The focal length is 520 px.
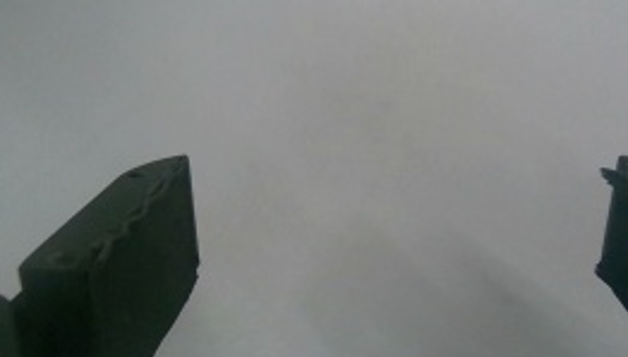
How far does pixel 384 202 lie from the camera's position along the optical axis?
13.8 cm

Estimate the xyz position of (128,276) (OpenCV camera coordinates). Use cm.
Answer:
(-2.5, 1.3, 7.4)

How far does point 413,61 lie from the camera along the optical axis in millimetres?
161

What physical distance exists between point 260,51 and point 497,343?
0.362 feet

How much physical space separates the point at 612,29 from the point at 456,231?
3.57 inches

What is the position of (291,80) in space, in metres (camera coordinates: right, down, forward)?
(-0.007, -0.030, 0.161)

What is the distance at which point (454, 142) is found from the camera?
145mm

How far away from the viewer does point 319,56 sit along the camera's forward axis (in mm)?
164

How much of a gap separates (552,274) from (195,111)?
0.357 feet

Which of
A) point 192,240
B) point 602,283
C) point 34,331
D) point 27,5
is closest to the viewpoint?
point 34,331

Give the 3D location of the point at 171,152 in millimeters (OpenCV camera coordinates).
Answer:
(-40, -8, 152)

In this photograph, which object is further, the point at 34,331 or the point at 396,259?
the point at 396,259

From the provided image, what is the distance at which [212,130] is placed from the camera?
0.154 metres

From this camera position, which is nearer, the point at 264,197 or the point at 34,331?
the point at 34,331

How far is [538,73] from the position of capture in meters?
0.154

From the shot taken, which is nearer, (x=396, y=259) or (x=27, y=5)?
(x=396, y=259)

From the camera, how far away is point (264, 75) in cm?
16.2

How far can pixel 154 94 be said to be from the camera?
0.531ft

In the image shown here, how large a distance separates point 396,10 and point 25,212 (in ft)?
0.416

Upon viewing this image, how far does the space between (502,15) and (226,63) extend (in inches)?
3.62

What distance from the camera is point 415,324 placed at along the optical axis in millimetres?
123

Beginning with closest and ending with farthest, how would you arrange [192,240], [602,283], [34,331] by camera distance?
[34,331] < [192,240] < [602,283]

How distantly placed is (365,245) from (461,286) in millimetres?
26
